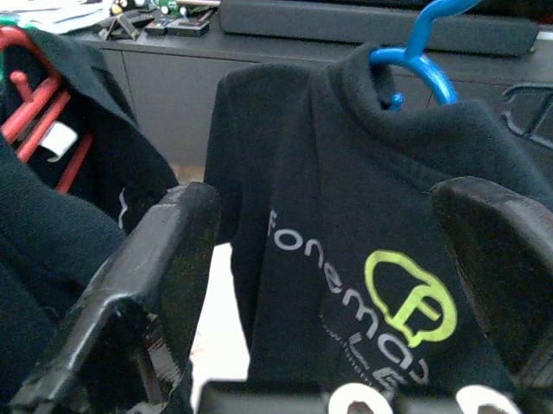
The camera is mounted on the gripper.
Which is nearer to us in this shot, point (49,146) or point (9,185)? Answer: point (9,185)
Which is nearer to us in this shot, point (117,43) or point (444,113)? Answer: point (444,113)
Which is nearer to us in this shot, point (98,237) or point (430,120)? Answer: point (430,120)
Check whether the distance from the camera to point (308,230) is below 0.1 meters. True or false? Answer: false
